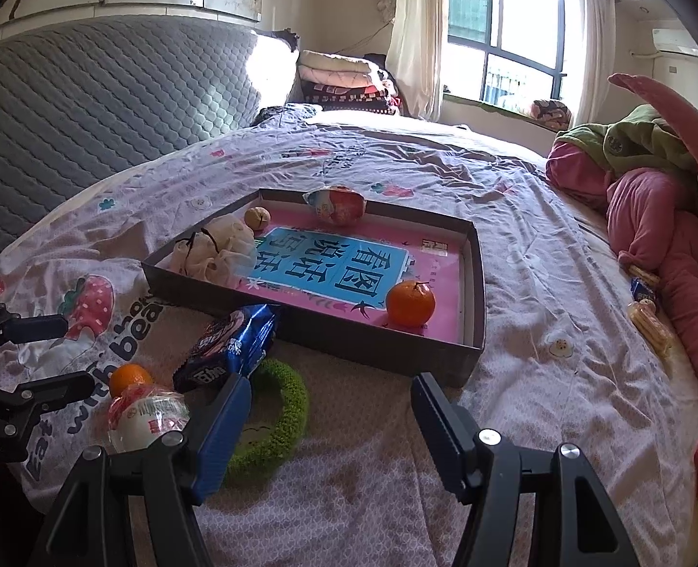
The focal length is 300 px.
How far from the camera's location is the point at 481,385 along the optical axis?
0.18 m

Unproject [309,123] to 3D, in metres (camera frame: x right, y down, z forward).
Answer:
(-0.138, -0.600, 0.996)

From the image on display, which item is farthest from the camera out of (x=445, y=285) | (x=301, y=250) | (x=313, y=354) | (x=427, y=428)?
(x=301, y=250)

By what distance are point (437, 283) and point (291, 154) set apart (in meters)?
0.51

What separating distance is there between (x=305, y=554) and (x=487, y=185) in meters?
0.67

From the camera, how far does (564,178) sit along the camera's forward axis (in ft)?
2.24

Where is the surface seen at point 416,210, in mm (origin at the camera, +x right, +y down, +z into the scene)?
(84, -91, 359)

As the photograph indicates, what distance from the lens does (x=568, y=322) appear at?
9.58 inches

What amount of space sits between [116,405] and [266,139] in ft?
2.61

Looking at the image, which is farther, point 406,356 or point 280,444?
point 406,356

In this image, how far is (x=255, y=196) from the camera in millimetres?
401

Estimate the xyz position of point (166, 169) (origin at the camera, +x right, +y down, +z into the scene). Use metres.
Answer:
(-0.418, -0.273, 0.564)

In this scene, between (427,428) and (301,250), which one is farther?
(301,250)

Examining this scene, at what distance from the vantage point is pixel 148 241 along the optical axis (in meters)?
0.33

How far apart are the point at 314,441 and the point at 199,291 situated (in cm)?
14.6

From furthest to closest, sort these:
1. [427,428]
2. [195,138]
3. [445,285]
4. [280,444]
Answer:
[195,138], [445,285], [280,444], [427,428]

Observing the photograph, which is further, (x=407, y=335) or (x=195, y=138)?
(x=195, y=138)

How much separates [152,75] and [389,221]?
92.0 centimetres

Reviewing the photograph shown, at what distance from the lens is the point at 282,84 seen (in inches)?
53.90

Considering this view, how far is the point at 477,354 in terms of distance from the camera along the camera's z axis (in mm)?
168

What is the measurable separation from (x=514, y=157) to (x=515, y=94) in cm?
277.1

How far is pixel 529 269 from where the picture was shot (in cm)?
30.4

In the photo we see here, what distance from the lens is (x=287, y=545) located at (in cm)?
10.1
